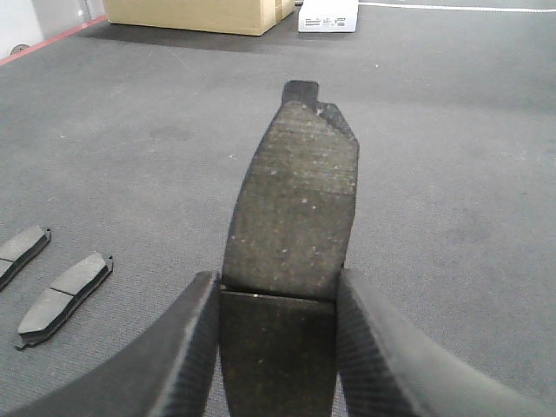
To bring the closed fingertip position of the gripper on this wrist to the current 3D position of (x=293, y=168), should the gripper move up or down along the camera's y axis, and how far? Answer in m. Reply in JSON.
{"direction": "up", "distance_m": 0.037}

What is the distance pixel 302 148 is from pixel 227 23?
1.04 metres

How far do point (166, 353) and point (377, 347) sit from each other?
40 millimetres

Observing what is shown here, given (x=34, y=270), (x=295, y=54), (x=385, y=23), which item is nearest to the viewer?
(x=34, y=270)

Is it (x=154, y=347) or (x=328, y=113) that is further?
(x=328, y=113)

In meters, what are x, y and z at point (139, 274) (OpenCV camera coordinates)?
(-0.139, 0.082, 0.439)

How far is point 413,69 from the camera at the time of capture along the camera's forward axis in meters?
0.86

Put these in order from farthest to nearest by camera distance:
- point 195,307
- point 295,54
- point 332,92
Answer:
point 295,54 → point 332,92 → point 195,307

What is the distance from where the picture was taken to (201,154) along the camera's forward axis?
0.62m

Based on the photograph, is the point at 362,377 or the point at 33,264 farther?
the point at 33,264

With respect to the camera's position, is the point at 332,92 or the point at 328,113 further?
the point at 332,92

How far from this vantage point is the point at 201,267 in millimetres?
444

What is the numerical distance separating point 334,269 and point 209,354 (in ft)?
0.13

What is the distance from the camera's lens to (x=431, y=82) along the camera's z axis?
0.80 metres

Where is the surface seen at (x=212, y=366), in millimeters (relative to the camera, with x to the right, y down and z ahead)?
(-16, 43, 109)

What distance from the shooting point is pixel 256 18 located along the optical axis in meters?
1.04

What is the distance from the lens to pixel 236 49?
99.4 centimetres

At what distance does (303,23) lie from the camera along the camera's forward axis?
106.4 cm

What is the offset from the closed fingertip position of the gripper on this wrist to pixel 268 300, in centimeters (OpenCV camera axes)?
(-0.2, 0.0, 0.2)

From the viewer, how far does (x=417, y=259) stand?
44.1 centimetres

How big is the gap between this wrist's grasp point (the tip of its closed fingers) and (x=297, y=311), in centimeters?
0.7

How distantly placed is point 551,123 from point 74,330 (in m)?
0.70

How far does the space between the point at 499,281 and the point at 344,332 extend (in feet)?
1.19

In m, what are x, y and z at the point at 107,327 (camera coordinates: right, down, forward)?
(-0.153, 0.120, 0.391)

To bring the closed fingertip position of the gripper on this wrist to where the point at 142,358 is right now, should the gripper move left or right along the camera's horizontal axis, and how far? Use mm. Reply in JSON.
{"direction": "left", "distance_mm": 23}

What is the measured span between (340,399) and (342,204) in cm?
25.8

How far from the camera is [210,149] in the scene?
63.2 centimetres
